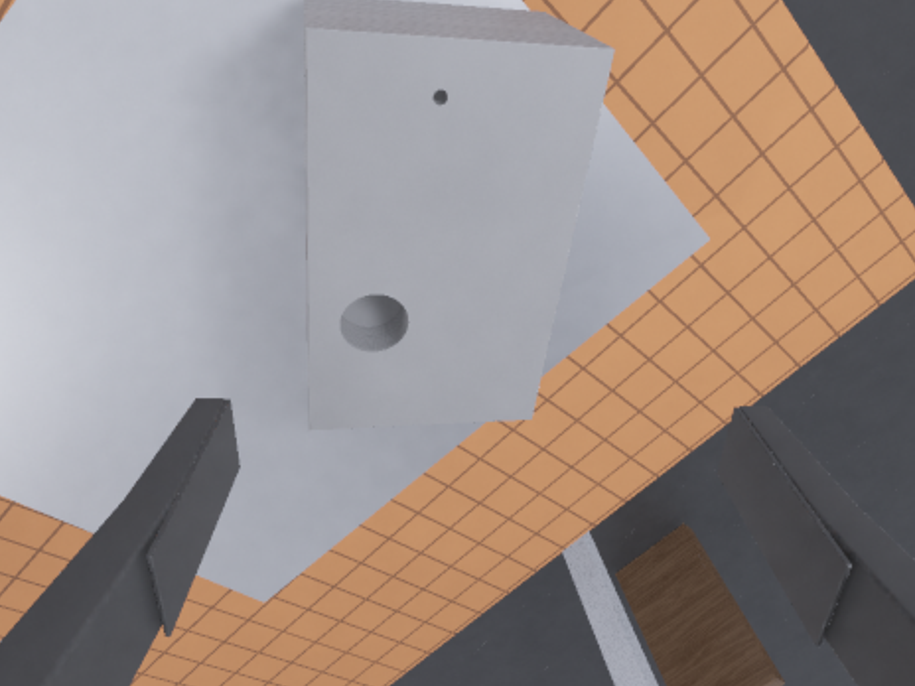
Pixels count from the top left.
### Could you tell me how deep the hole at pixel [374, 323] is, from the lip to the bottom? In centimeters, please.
1.9 cm.

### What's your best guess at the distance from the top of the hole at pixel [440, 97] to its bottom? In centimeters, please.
0.6 cm.

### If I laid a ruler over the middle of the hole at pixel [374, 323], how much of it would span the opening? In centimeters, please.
2.9 cm.

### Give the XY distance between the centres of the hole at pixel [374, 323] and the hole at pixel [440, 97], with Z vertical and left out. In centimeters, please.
9.5 cm.

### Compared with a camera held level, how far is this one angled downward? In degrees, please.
52 deg.

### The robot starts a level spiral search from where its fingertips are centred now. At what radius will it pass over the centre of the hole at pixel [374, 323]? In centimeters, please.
6.2 cm.

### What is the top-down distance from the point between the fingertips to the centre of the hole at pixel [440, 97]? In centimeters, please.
3.4 cm.

